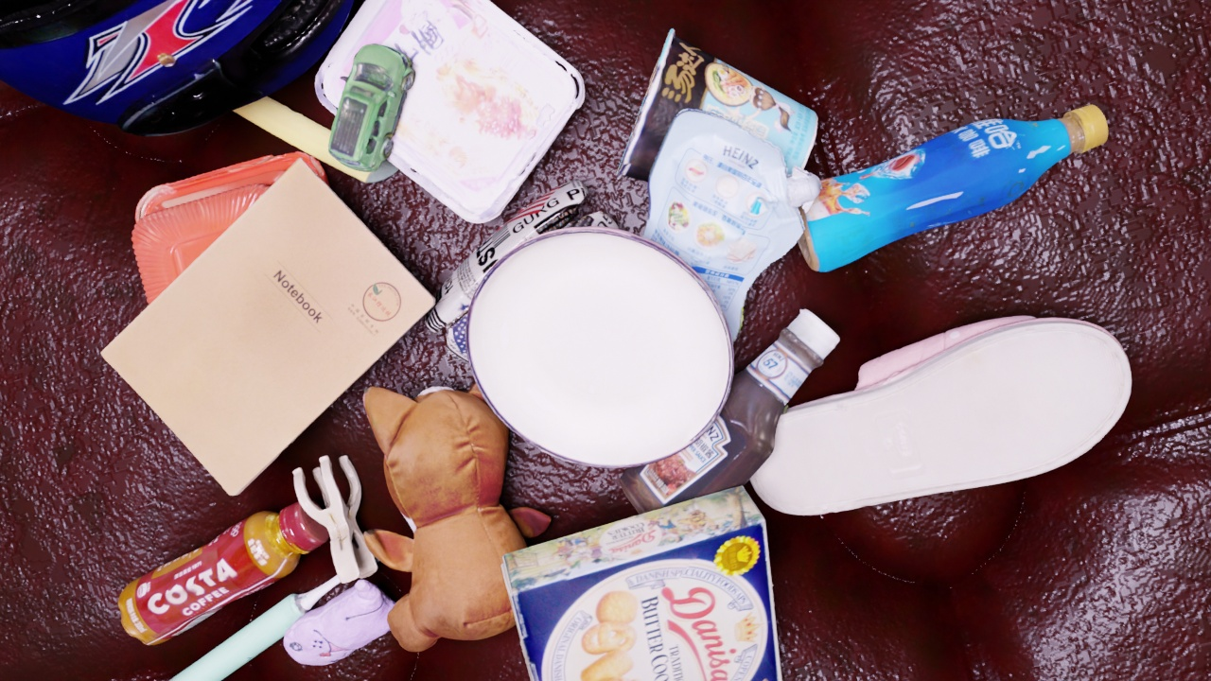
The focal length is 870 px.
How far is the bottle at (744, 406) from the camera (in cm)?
64.8
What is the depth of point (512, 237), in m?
0.63
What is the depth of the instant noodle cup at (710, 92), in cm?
62.3
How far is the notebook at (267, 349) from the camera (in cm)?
63.2
